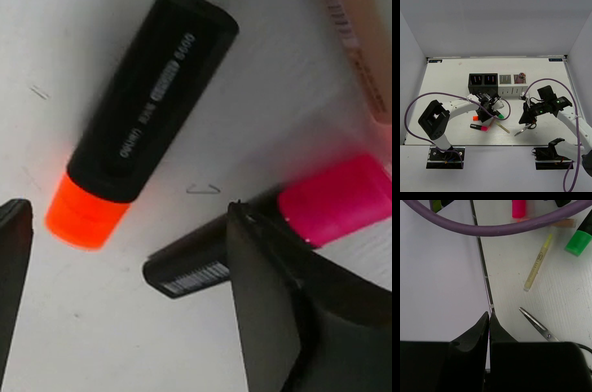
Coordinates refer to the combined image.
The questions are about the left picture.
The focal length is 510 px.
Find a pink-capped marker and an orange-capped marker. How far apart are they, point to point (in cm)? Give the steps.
Pink-capped marker: at (330, 203), depth ≈ 16.3 cm
Orange-capped marker: at (143, 107), depth ≈ 14.9 cm
Difference in the image plane ≈ 6.7 cm
Depth difference = 16.3 − 14.9 = 1.4 cm
Distance = √(difference in the image plane² + depth difference²) = √(6.7² + 1.4²) = 6.8 cm
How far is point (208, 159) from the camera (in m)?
0.177
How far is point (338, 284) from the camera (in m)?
0.085
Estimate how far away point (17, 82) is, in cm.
16.6
